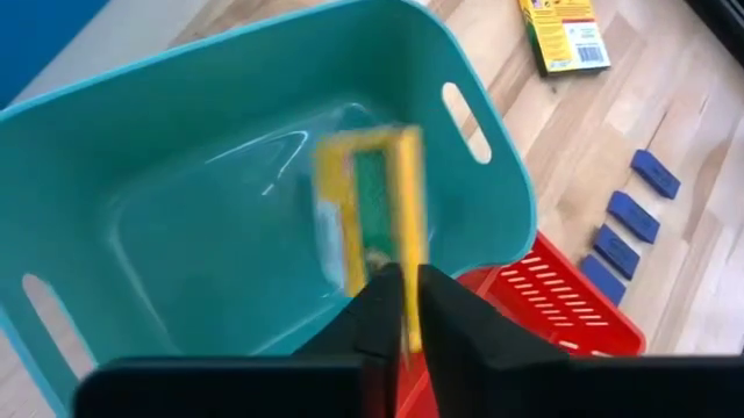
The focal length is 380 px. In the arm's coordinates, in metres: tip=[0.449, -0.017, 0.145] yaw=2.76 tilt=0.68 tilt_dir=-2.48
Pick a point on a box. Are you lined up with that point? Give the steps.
Box: pixel (564, 34)
Spot straight below the gripper: (316, 288)
Offset right in the image ≈ 0.194 m
Offset up in the image ≈ 0.207 m
Image right, in the arm's axes = (cos(yaw), sin(yaw)) = (cos(2.76), sin(2.76)) = (-0.928, 0.372)
Image up, in the arm's axes = (-sin(yaw), cos(yaw)) = (-0.372, -0.928)
Move = offset right × image right + offset up × image up = 0.194 × (-0.928, 0.372) + 0.207 × (-0.372, -0.928) = (-0.257, -0.120) m
New position = tip + move = (0.449, -0.017) + (-0.257, -0.120) = (0.192, -0.137) m
Distance to move = √((-0.257)² + (-0.120)²) = 0.284 m
Lined up (within 0.02 m)? 0.284 ≥ 0.02, so no
